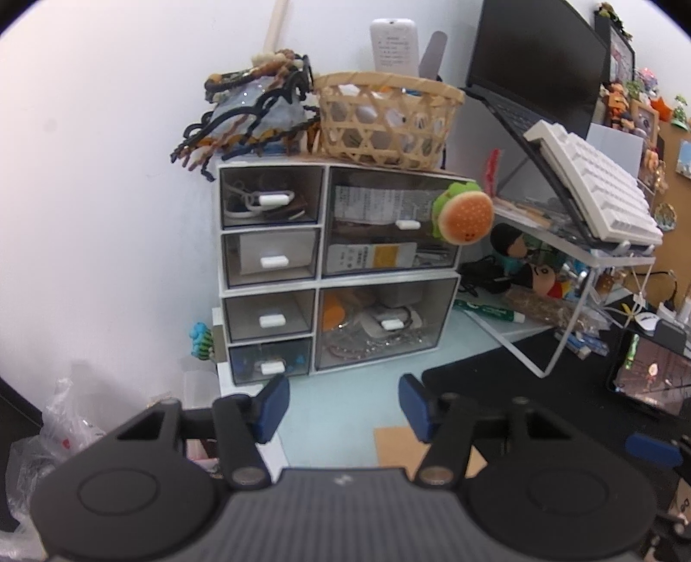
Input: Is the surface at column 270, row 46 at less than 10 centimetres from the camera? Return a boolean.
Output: False
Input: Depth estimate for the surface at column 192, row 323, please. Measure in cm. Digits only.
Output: 39
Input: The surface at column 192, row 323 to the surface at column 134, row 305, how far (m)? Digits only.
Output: 0.08
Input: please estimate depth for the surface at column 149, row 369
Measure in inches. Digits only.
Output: 16
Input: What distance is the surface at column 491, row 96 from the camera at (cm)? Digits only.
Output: 30
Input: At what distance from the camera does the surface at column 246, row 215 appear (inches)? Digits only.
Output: 8
